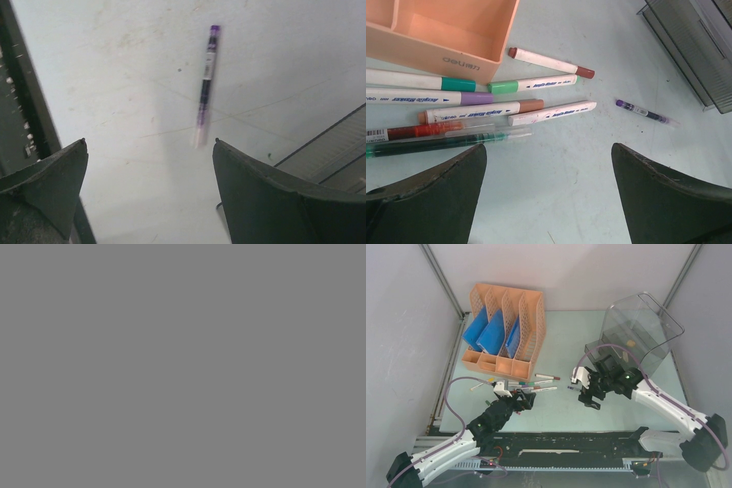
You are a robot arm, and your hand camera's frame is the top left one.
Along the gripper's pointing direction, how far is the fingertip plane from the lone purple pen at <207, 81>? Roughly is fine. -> 11 cm
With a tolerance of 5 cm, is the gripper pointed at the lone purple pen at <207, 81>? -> No
